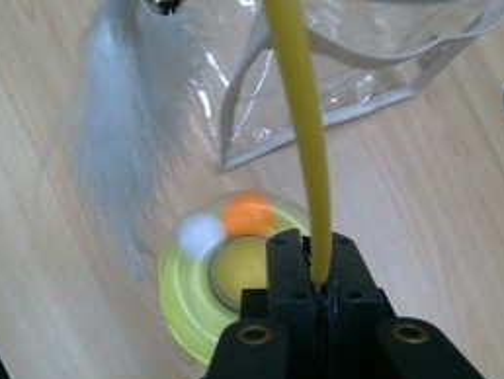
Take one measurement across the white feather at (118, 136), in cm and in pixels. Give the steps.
Physical size ≈ 9.1 cm
Edges: (76, 132), (193, 145)
Apparent size = √((193 - 76)² + (145 - 132)²) = 118 px
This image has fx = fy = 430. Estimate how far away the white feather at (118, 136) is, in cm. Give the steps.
Depth = focal length · physical size / apparent size = 430 · 9.1 / 118 = 33.2 cm
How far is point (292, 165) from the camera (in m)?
0.37
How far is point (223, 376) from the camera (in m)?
0.06
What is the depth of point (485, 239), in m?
0.40
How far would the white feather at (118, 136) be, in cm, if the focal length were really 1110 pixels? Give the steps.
Depth = focal length · physical size / apparent size = 1110 · 9.1 / 118 = 85.6 cm
